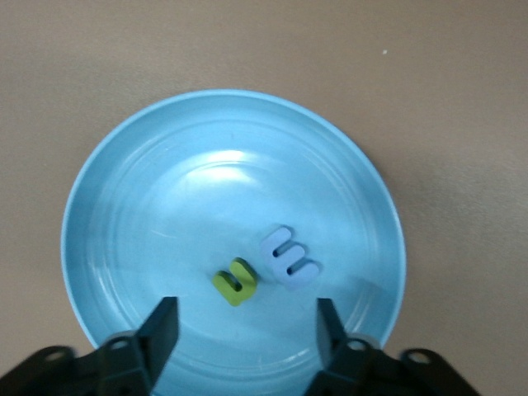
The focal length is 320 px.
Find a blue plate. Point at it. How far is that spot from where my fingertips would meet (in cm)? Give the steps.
Where the fingertips would meet: at (246, 322), depth ~ 16.4 cm
Blue plate: at (182, 193), depth ~ 19.8 cm
Ahead = object depth - fingertip depth = 19.8 - 16.4 = 3.4 cm
Right of the fingertips ~ -4.2 cm
Down from the fingertips ~ -6.7 cm
Distance = sqrt(ahead**2 + right**2 + down**2) = sqrt(3.4**2 + (-4.2)**2 + (-6.7)**2) = 8.6 cm
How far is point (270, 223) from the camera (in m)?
0.197
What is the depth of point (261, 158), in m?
0.189
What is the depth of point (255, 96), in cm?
16.3
